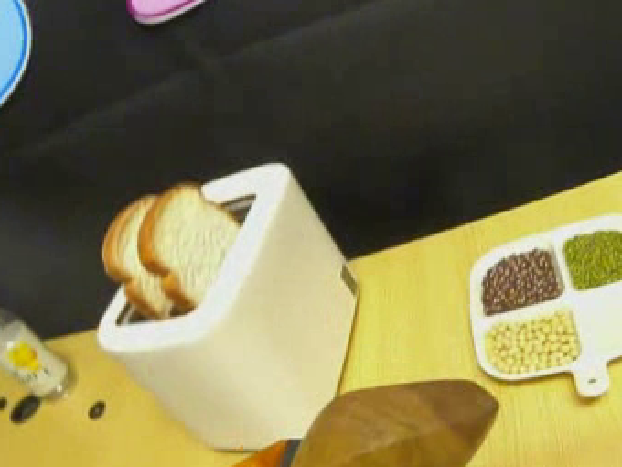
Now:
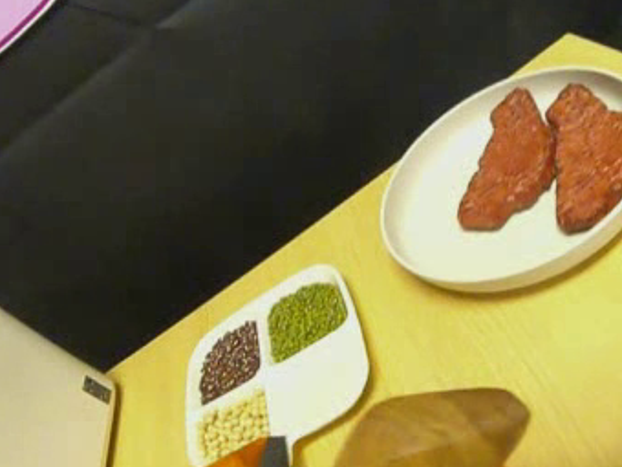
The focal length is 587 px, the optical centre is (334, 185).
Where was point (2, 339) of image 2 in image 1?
[293, 203]
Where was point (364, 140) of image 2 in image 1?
out of view
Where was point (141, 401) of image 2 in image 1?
[387, 303]
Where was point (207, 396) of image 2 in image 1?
[492, 308]
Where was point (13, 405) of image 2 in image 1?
[295, 275]
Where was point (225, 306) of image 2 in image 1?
[504, 231]
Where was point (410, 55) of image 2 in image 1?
out of view
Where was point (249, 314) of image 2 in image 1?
[538, 242]
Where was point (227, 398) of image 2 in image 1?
[520, 313]
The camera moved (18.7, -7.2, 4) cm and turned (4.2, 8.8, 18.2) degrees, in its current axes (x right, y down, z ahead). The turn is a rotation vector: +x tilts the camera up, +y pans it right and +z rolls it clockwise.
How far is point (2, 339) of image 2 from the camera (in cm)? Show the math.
Same point in image 1: (293, 203)
Lens distortion: too large to triangulate
Depth by eye ≈ 42.2 cm
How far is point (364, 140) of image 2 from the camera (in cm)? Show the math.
Same point in image 1: out of view, so can't triangulate
Depth by eye ≈ 64.7 cm
